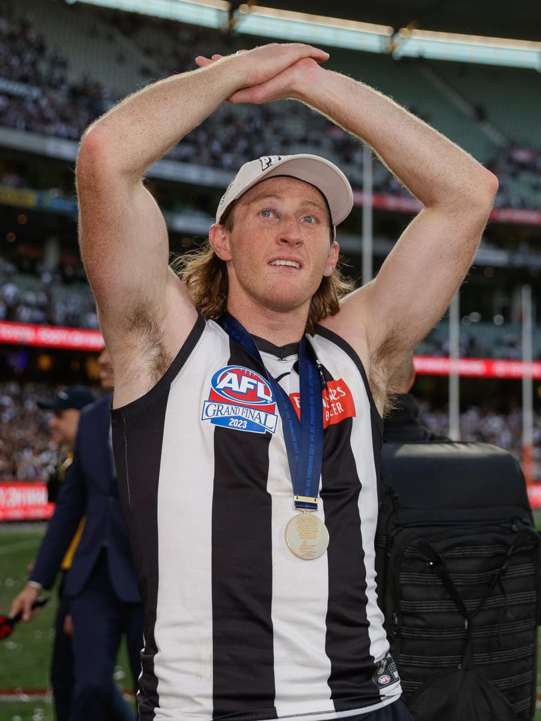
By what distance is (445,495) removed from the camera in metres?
2.65

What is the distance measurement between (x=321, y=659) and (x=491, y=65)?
42.4 meters

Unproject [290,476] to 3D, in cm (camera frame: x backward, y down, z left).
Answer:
(-213, 27, -5)

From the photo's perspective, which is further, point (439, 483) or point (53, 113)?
point (53, 113)

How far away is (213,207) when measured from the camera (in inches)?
1444

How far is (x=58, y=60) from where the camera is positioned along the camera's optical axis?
108 ft

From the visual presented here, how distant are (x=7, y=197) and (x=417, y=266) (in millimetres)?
28053

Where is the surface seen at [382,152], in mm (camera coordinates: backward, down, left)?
(-2482, -561, -302)

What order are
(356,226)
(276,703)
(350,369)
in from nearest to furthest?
1. (276,703)
2. (350,369)
3. (356,226)

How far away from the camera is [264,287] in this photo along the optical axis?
7.73ft

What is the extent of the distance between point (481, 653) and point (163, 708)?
0.92 metres

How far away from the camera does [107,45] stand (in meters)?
35.7

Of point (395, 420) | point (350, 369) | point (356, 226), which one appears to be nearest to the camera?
point (350, 369)

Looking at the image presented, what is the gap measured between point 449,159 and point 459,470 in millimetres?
894

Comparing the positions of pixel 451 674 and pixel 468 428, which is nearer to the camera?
pixel 451 674

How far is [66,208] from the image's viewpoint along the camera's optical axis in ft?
98.8

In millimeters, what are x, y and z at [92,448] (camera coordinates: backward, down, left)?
(-4289, 409, 830)

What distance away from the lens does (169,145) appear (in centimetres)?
218

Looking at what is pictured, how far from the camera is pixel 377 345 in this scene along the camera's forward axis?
2.58 m

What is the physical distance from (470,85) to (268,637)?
41763 mm

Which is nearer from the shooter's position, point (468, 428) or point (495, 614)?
point (495, 614)

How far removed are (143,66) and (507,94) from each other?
53.6 feet

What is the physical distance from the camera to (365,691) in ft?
6.70
